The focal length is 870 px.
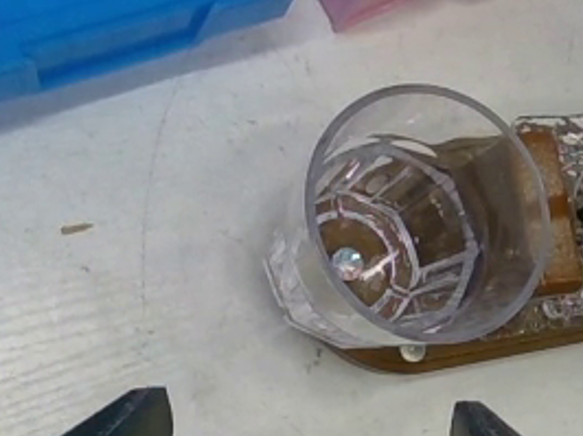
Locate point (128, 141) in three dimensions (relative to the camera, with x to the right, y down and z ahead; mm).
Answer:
(-68, -31, 371)

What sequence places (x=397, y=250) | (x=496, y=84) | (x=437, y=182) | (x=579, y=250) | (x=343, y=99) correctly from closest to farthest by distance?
(x=579, y=250) → (x=437, y=182) → (x=397, y=250) → (x=343, y=99) → (x=496, y=84)

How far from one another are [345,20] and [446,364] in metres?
0.162

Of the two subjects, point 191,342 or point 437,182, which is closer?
point 437,182

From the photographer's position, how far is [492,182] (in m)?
0.299

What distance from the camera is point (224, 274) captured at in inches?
14.45

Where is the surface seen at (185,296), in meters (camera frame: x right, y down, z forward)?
(-0.044, 0.033, 0.360)

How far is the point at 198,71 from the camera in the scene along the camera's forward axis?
0.388 meters

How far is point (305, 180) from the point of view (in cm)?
26.2

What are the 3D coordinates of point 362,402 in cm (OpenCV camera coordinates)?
(3.1, 8.0, 36.9)

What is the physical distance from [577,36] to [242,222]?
0.689 feet

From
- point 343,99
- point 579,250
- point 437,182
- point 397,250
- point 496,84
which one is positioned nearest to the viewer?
point 579,250

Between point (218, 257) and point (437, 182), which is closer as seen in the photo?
point (437, 182)

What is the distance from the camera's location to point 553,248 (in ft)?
0.961

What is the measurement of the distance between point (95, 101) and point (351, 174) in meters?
0.117

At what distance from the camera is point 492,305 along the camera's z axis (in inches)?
10.92

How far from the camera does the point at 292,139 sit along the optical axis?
0.392 m

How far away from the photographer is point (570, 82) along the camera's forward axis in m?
0.444

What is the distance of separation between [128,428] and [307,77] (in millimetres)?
296

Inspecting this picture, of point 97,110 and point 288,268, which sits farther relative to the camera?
point 97,110

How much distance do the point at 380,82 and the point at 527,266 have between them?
0.525 ft

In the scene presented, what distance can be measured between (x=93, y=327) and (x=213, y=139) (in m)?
0.097

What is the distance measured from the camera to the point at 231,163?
38.1 centimetres
